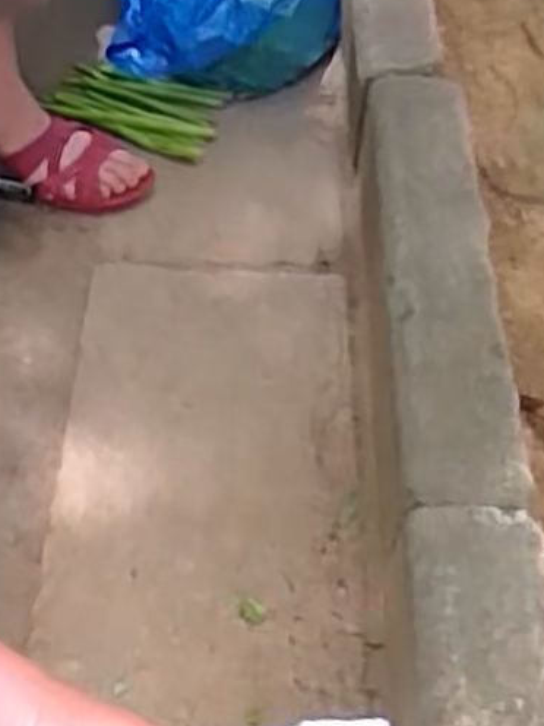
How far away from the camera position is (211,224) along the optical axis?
1.103 meters

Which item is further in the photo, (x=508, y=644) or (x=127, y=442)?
(x=127, y=442)

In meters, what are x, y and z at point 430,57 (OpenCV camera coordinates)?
(0.162, -0.314, 1.082)

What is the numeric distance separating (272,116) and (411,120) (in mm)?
263

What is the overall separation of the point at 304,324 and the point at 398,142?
7.70 inches

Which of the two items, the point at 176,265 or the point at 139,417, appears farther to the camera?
the point at 176,265

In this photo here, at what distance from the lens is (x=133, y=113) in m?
1.203

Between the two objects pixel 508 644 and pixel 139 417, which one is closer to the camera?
pixel 508 644

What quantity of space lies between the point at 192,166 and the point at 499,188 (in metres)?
0.329

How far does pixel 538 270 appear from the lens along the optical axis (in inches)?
41.38

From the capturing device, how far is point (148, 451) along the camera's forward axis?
35.85 inches

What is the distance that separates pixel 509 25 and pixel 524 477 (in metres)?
0.749

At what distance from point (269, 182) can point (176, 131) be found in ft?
0.439

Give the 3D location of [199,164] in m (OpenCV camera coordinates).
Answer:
(-0.081, -0.221, 1.154)

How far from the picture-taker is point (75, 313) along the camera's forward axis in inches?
39.58

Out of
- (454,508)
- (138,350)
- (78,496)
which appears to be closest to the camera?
(454,508)

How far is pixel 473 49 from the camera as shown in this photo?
1255 mm

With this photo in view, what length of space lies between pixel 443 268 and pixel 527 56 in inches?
19.88

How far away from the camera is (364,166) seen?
110.2 cm

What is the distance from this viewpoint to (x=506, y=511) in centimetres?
74.4

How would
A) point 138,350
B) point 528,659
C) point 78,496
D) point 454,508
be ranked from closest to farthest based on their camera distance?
1. point 528,659
2. point 454,508
3. point 78,496
4. point 138,350

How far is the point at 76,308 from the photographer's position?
101.7 centimetres

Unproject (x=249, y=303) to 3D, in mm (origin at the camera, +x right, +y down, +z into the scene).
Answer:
(-23, -59, 1038)
